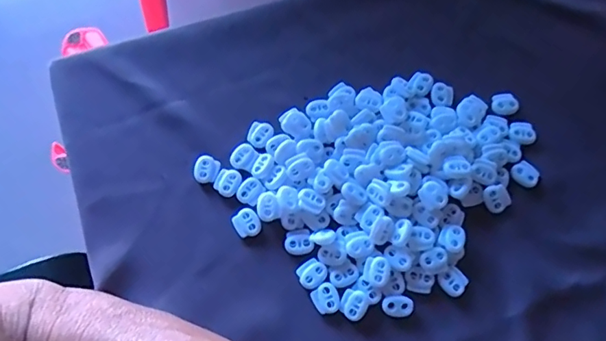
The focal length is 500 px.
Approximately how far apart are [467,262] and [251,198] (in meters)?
0.174

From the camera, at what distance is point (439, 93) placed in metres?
0.426

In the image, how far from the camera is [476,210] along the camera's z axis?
15.67 inches

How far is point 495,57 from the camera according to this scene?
0.442 m

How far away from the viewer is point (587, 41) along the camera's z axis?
1.449ft

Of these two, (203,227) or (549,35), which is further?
(549,35)

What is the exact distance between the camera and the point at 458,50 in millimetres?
446

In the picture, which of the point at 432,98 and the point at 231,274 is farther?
the point at 432,98

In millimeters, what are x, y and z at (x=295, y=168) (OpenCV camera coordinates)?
(-6, -1, 392)

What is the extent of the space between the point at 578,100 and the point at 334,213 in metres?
0.232

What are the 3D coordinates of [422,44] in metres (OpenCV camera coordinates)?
(0.107, -0.113, 0.447)

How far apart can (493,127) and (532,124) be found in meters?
0.038

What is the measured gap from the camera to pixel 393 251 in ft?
1.241

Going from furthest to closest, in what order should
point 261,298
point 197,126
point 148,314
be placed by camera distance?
point 197,126 > point 261,298 > point 148,314

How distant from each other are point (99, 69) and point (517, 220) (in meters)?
0.364

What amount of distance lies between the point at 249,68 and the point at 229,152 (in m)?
0.078

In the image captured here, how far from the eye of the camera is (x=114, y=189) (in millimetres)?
396

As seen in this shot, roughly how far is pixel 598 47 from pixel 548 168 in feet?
0.407

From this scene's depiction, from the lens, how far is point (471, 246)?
0.389 meters

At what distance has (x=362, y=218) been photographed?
385 mm

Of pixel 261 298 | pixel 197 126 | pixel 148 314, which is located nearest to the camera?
pixel 148 314

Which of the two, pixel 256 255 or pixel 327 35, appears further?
pixel 327 35

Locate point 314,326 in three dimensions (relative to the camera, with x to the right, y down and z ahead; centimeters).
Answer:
(0.9, 11.5, 36.7)
